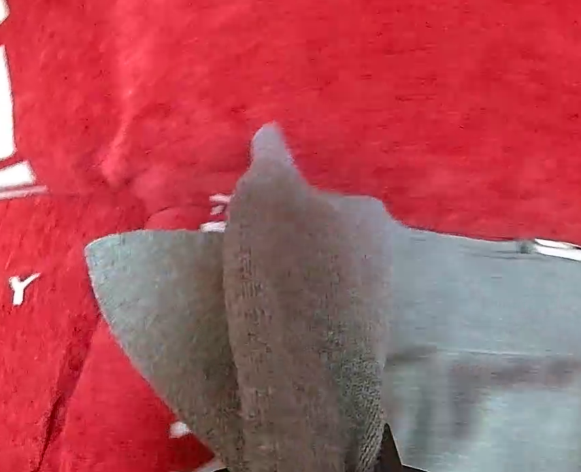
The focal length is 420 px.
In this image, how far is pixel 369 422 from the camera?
0.106 meters

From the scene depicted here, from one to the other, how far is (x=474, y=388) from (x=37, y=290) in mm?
346

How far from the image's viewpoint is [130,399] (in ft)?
0.814

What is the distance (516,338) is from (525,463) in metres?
0.080

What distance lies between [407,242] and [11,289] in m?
0.334

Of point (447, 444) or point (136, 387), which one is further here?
point (136, 387)

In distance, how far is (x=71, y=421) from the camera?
0.242 m

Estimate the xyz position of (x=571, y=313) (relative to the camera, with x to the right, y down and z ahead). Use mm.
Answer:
(194, 44, 240)

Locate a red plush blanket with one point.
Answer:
(386, 13)

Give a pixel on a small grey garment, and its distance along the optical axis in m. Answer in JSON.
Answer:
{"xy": [535, 381], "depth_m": 0.208}

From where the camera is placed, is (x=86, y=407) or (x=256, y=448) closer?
(x=256, y=448)

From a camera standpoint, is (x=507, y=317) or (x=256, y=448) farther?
(x=507, y=317)

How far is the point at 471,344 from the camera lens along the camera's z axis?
22.5 cm

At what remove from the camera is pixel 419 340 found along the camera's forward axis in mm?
221

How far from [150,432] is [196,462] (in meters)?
0.038

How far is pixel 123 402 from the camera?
0.811 ft

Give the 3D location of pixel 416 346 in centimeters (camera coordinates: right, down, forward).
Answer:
(7.0, 6.0, 21.8)

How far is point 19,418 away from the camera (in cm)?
24.4

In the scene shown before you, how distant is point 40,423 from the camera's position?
241 mm
